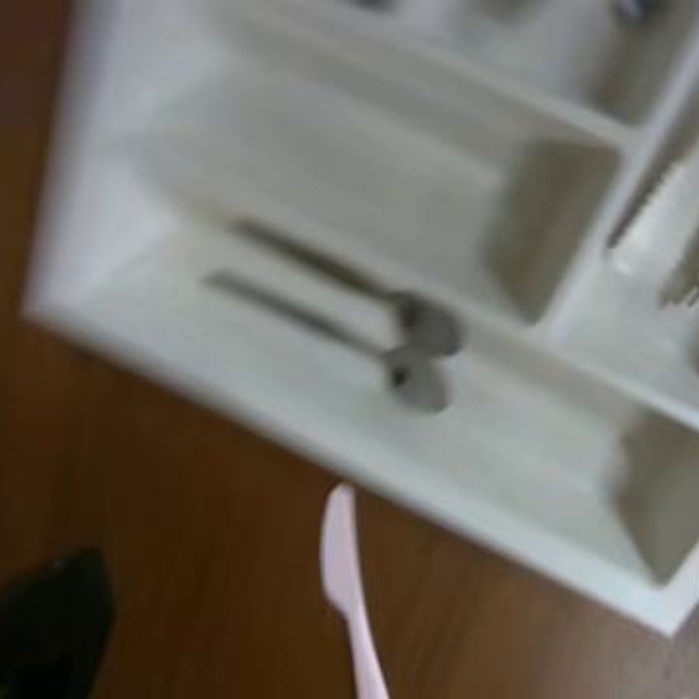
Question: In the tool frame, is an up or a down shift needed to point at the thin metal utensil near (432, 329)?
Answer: Down.

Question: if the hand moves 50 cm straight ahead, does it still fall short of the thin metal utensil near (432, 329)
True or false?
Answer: False.

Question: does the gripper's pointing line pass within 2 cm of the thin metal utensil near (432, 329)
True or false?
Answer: False.

